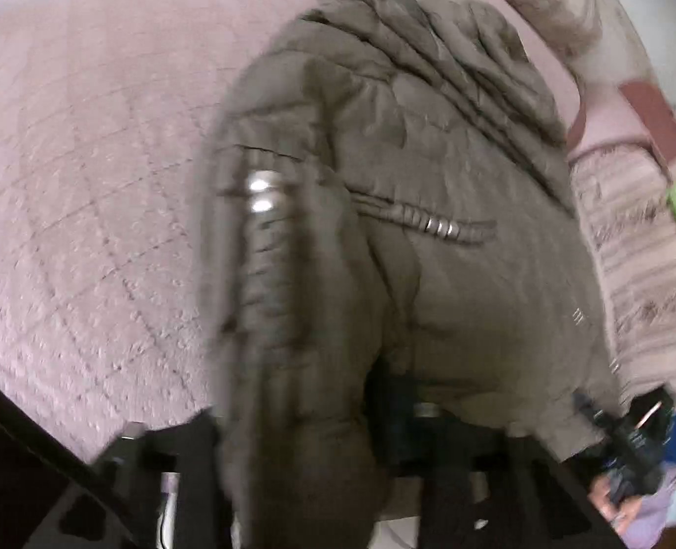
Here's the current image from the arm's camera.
pixel of the jacket:
(406,220)
point (87,362) distance from viewpoint:
0.075 meters
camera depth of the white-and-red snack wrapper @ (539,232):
not in frame
